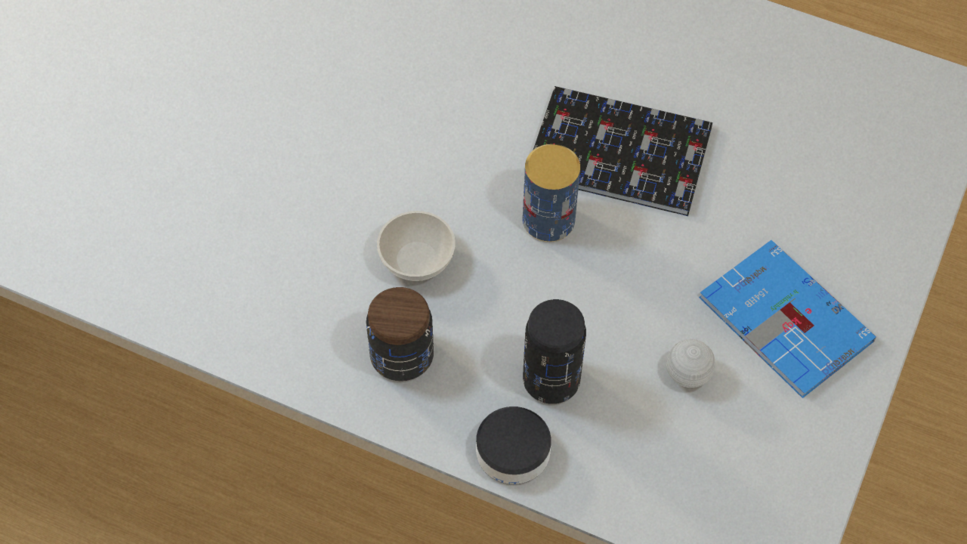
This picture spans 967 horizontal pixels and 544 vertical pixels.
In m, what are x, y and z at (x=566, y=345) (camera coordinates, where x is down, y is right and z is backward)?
(0.081, 0.091, -1.716)

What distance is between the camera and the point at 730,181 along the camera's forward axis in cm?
199.9

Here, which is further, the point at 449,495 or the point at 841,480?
the point at 449,495

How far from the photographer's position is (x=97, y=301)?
1899 mm

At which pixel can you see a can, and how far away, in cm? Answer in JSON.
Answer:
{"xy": [513, 445], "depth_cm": 176.2}

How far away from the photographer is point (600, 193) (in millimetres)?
1985

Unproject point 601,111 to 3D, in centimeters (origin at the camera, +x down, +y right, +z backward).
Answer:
(-20.9, 15.4, -204.2)

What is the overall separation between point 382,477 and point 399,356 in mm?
760

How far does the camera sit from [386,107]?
205.9 cm

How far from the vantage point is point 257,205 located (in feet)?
6.482

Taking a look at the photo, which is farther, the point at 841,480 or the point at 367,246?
the point at 367,246

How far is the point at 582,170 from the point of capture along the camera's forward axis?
199.2cm

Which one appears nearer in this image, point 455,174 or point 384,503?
point 455,174

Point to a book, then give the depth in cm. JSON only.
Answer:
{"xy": [787, 318], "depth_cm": 187.8}

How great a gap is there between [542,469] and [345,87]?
61.2 cm

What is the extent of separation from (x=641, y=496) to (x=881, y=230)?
0.482 meters

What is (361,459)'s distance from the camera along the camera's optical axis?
8.279 ft

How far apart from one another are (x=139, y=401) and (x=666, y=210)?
3.415 feet

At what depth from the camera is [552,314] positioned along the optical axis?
1.736m
